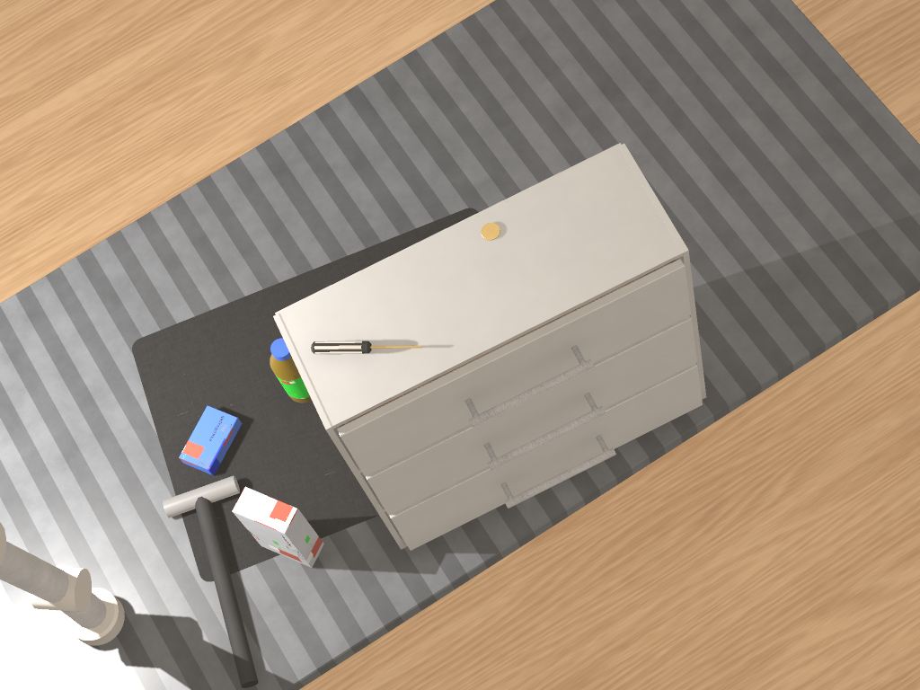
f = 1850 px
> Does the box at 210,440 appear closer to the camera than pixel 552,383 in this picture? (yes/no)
No
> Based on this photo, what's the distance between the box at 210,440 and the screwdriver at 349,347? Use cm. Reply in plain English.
Roughly 56 centimetres.
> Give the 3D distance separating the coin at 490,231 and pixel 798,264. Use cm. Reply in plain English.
Around 63 centimetres, point to point.
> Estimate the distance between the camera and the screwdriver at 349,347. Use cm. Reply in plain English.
I'd say 224 centimetres.
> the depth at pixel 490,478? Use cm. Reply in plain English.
Looks like 253 centimetres.
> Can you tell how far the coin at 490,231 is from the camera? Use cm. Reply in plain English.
Approximately 229 centimetres.
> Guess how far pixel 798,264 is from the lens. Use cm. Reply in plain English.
The depth is 272 centimetres.
